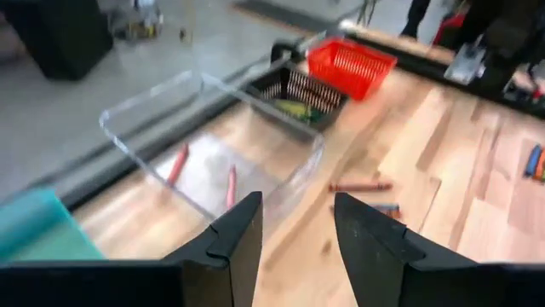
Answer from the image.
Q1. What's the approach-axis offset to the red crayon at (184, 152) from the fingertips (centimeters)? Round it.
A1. 30

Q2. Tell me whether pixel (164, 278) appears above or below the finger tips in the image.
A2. below

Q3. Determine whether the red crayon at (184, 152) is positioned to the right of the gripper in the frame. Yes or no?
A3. no

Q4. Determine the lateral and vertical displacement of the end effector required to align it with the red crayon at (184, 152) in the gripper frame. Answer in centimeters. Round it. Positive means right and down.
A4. (-15, 8)

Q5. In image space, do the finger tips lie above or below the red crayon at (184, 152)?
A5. below

